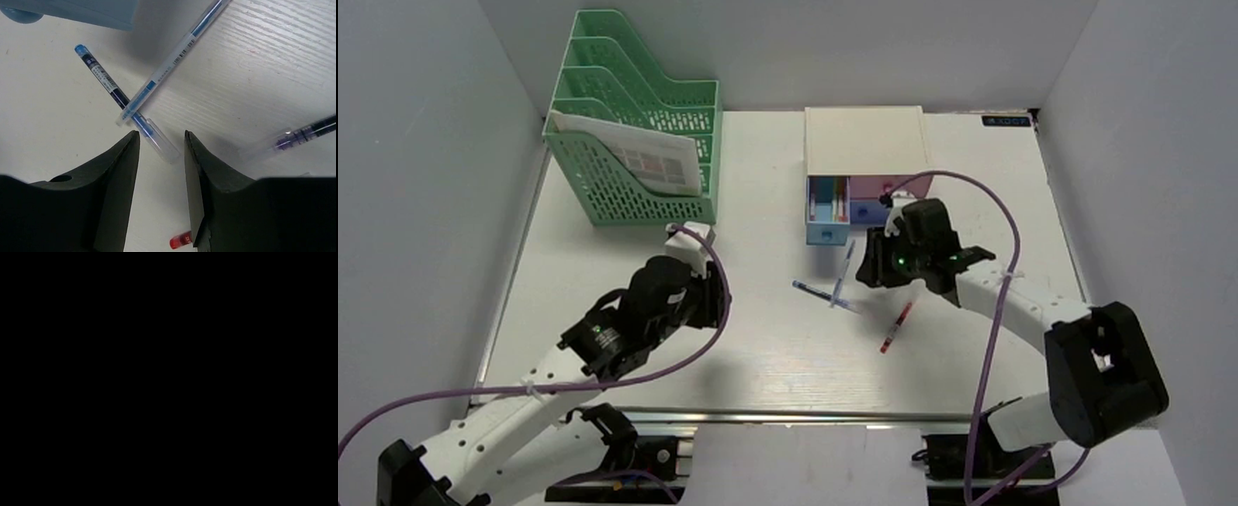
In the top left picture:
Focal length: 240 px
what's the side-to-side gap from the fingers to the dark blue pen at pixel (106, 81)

left 2.1 in

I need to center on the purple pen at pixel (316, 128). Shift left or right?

right

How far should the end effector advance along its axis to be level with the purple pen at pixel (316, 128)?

0.6 in

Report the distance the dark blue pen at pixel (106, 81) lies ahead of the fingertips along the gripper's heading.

3.0 in

